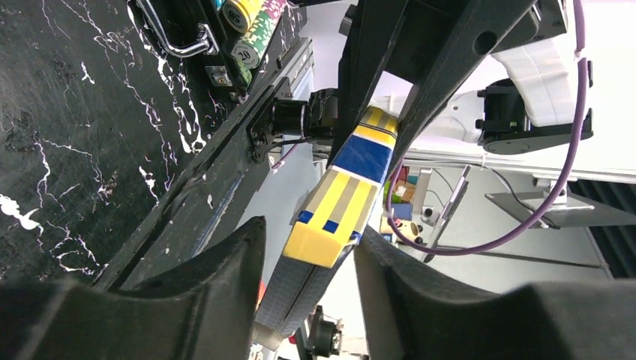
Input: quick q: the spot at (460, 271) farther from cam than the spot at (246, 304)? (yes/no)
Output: yes
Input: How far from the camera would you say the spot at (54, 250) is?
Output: approximately 8.6 inches
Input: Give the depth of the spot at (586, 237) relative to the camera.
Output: approximately 117.0 inches
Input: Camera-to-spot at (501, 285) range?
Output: approximately 112.0 inches
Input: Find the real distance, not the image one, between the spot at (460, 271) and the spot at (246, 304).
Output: approximately 130.0 inches
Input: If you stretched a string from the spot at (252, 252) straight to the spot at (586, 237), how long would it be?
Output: approximately 152.4 inches
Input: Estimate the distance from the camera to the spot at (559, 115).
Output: approximately 14.2 inches
